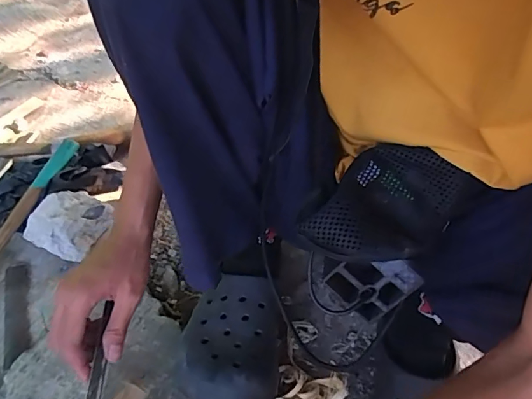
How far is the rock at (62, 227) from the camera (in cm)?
62.3
